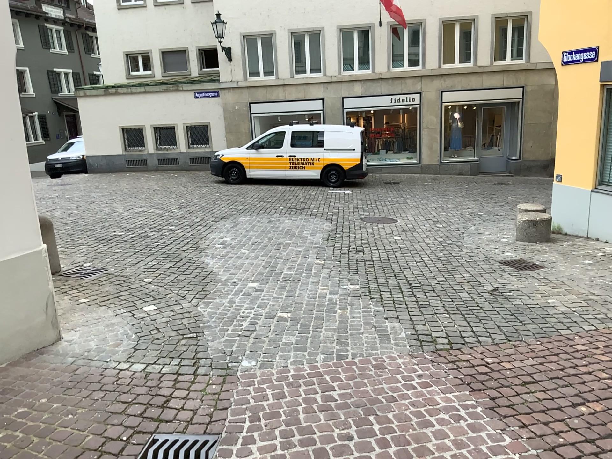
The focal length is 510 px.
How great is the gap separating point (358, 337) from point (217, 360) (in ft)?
3.75

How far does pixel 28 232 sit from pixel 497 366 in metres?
3.47

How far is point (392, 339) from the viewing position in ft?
13.1

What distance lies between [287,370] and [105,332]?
1.58 metres

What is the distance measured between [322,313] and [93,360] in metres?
1.92

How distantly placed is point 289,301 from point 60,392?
2193mm

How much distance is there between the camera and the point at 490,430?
8.97 ft

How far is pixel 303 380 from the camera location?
132 inches

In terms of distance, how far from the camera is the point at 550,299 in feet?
16.1

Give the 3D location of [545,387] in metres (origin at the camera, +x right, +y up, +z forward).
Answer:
(1.54, -0.99, 3.21)

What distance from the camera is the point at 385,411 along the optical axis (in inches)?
115

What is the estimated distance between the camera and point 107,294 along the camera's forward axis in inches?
194

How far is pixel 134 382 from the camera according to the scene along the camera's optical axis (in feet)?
10.8

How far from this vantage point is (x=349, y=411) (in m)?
2.94

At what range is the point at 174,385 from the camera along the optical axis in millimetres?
3279

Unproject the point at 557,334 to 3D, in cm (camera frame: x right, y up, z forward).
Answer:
(206, -84, 409)

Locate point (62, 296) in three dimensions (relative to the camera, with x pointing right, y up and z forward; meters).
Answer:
(-2.27, -0.64, 4.85)
